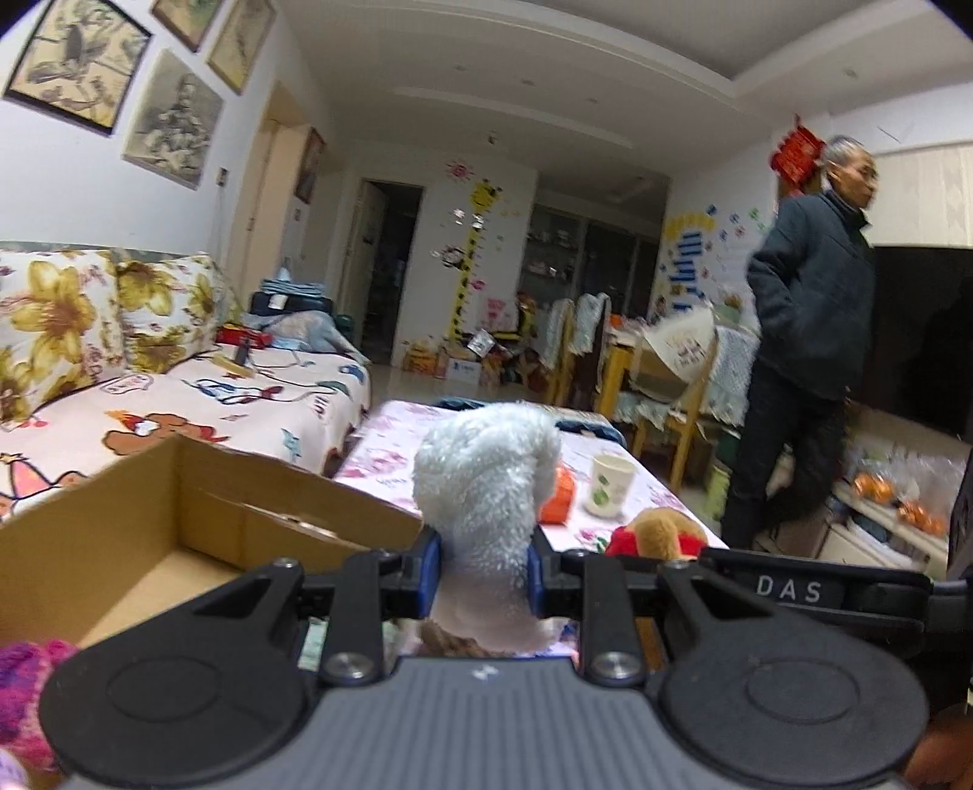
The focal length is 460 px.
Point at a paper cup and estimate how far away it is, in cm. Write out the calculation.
Position in the image: (613, 473)
Edge pixels: (603, 517), (616, 454)
Apparent size = √((616 - 603)² + (517 - 454)²) = 64 px
True size ≈ 8.8 cm
Depth = focal length × true size / apparent size = 460 × 8.8 / 64 = 63.3 cm
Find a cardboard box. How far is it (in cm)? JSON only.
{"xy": [170, 522], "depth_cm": 27.1}
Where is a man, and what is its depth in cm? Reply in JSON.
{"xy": [812, 275], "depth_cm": 87.1}
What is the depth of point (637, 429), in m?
2.211
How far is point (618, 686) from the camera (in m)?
0.060
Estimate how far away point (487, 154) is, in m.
3.547
